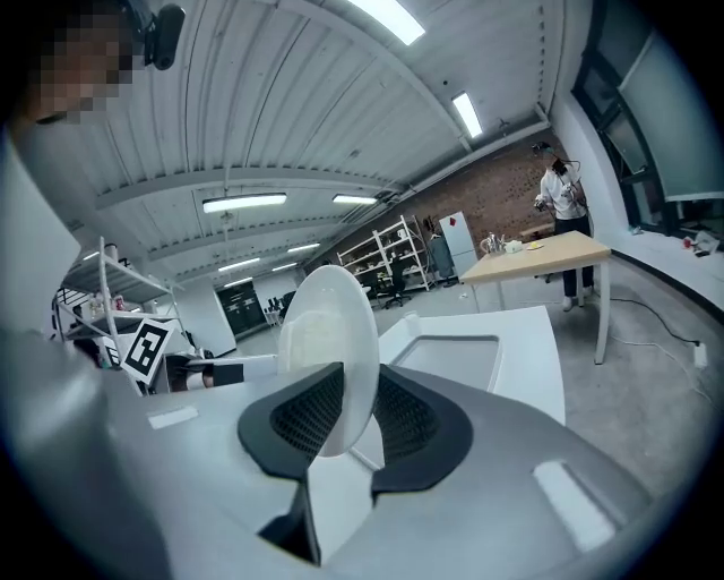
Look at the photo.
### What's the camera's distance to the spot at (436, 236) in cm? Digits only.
348

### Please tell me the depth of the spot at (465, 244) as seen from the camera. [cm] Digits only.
303

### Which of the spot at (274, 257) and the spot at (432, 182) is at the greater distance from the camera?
spot at (274, 257)

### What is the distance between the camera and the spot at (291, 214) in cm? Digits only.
352

